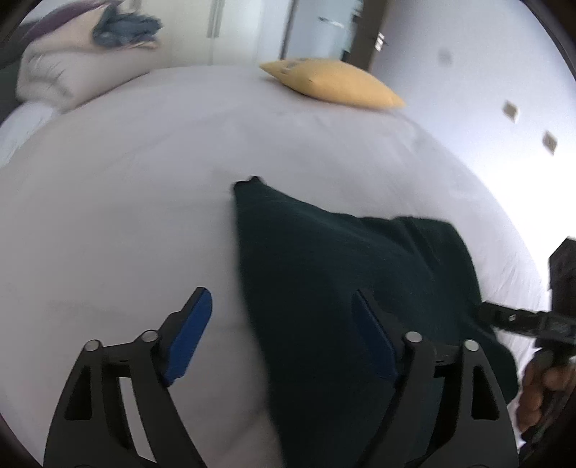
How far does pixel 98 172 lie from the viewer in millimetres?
254

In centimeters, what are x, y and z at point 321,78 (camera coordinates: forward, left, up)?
(53.1, -11.8, 44.7)

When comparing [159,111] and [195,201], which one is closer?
[195,201]

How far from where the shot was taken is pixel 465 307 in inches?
7.00

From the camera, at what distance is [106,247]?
0.182 metres

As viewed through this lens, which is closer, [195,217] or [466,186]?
[195,217]

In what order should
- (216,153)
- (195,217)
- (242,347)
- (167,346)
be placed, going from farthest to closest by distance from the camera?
(216,153), (195,217), (242,347), (167,346)

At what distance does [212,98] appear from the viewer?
505 millimetres

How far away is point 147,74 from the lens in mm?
694

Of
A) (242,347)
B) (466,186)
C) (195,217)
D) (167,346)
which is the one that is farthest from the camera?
(466,186)

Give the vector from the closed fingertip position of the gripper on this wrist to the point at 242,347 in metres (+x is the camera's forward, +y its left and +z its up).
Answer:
(0.019, 0.029, -0.054)

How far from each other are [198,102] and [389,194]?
496 millimetres

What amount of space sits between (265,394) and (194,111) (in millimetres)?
532

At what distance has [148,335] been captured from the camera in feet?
0.217

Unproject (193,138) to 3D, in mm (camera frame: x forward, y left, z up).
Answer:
(345, 154, 162)

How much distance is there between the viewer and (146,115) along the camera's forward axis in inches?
15.81

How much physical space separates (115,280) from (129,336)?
0.190 ft

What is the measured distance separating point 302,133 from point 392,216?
0.245 m

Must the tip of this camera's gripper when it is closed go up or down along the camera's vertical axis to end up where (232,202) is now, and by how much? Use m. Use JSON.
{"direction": "up", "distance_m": 0.068}

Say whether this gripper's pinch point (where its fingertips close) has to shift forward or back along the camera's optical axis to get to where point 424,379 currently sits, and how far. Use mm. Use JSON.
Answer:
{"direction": "back", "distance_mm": 86}

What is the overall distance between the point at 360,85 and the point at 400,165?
0.366 m

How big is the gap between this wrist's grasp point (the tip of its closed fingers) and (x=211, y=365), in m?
0.082

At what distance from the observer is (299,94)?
617 mm

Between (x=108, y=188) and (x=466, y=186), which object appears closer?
(x=108, y=188)

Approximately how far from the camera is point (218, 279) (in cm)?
18.7

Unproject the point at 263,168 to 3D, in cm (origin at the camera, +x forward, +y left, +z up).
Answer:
(31.2, 2.5, 9.0)

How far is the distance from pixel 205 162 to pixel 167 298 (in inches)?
8.23
